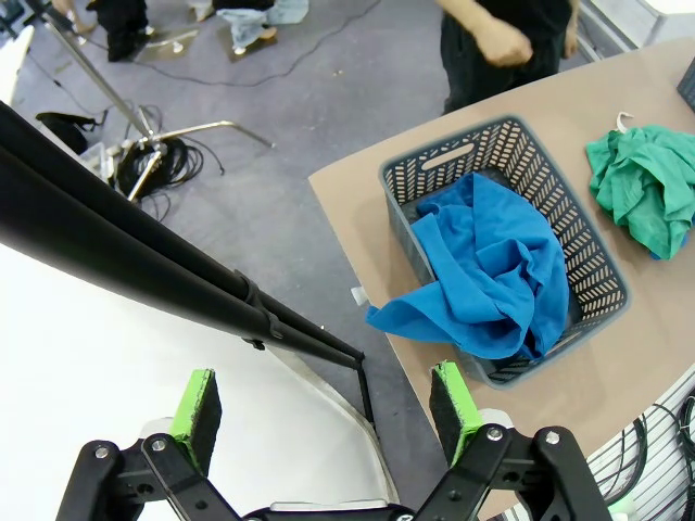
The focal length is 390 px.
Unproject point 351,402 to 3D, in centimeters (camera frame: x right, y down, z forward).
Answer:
(1.9, 50.0, 136.0)

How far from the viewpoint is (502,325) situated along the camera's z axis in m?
0.38

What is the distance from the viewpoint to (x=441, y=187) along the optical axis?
58.6cm

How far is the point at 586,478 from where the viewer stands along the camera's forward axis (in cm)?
7.4

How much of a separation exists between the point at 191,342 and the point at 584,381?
0.80 m

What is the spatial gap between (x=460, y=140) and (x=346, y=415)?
1.05m

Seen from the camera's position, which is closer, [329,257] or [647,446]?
[647,446]

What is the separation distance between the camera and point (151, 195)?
5.618ft

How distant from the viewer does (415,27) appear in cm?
185.2

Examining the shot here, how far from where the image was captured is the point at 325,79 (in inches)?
70.43

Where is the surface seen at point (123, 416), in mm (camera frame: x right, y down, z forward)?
(-263, 181, 390)

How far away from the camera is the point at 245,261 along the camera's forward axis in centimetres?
155.7

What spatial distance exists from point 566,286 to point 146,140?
1724 mm

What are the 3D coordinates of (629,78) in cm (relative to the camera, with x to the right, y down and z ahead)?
(61.9, -40.3, 63.0)

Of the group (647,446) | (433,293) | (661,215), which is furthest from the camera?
(647,446)

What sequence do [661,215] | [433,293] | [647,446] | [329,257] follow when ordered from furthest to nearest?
[329,257]
[647,446]
[661,215]
[433,293]

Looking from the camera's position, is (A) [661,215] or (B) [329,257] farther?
(B) [329,257]

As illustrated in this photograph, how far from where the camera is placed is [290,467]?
2.025ft

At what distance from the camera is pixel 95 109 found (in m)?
1.98

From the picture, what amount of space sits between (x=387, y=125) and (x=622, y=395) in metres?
1.47

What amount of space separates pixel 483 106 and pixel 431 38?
1.50 m

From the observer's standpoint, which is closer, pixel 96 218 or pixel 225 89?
pixel 96 218

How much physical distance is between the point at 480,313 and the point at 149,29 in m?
2.80
